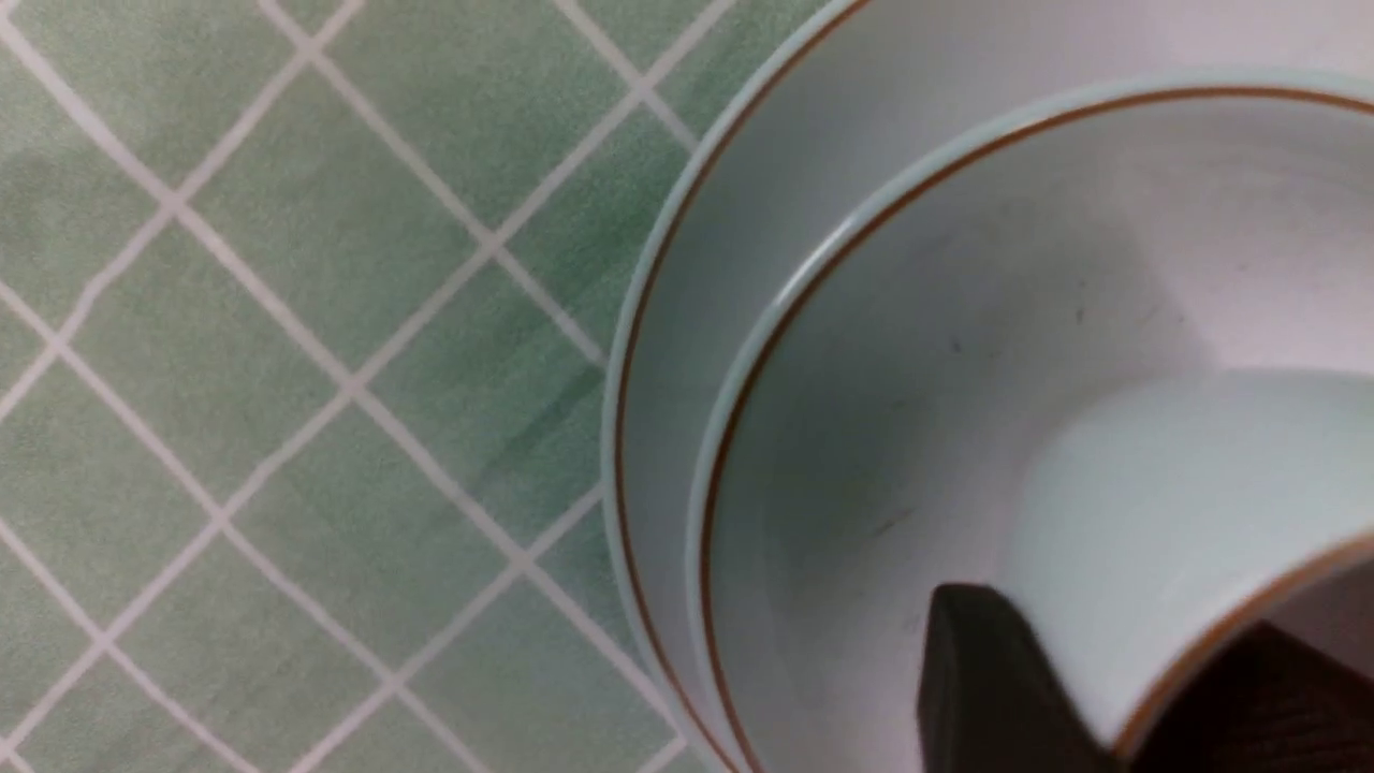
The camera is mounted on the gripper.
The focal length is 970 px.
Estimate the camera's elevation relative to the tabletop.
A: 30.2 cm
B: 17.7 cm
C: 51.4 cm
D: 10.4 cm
B
